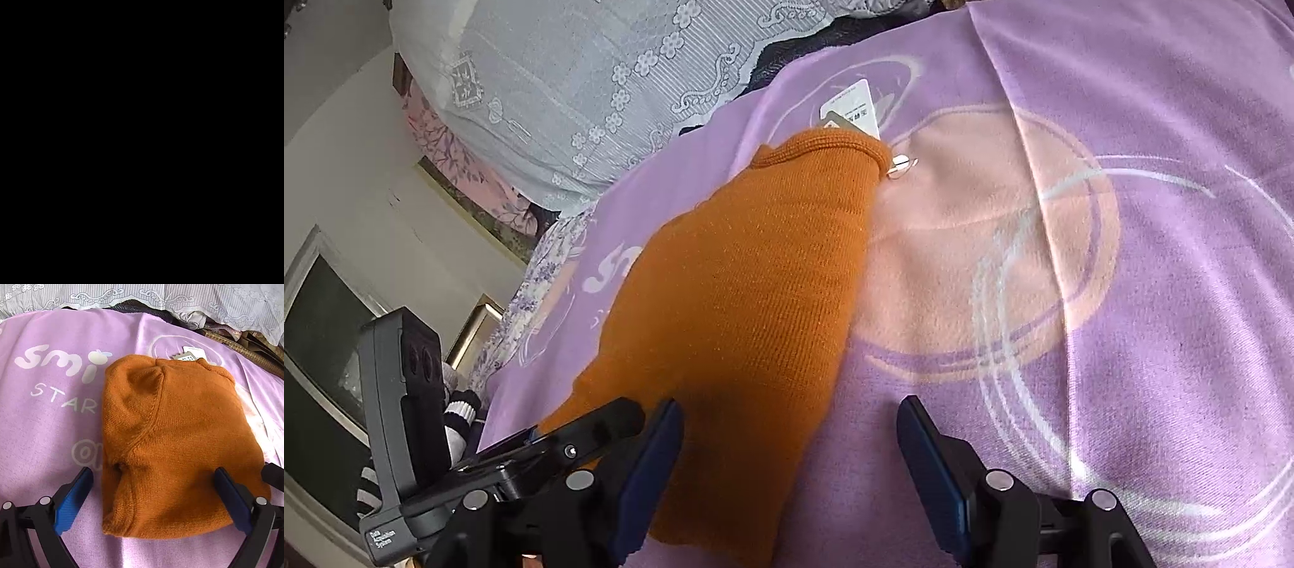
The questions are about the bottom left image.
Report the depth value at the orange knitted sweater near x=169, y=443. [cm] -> 10.5
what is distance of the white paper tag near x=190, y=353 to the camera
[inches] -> 10.6
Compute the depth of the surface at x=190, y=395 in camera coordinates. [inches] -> 5.4
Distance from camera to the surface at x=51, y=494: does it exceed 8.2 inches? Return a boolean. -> False
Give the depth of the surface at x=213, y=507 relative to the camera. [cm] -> 8.6
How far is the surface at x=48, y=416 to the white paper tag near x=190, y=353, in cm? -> 26.5
